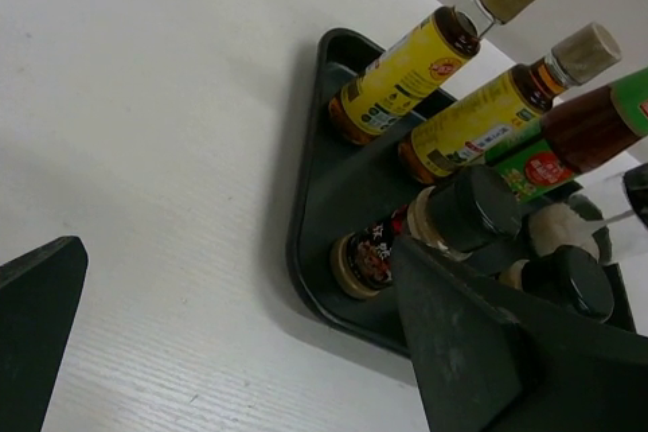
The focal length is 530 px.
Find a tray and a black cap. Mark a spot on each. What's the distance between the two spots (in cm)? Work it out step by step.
Tray: at (350, 186), depth ≈ 36.2 cm
Black cap: at (472, 210), depth ≈ 23.9 cm
Offset across the image ≈ 3.6 cm
Depth offset = 36.2 − 23.9 = 12.3 cm
Straight-line distance = √(offset across the image² + depth offset²) = √(3.6² + 12.3²) = 12.8 cm
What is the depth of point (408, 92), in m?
0.334
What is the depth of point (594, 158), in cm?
35.3
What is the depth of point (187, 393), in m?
0.240
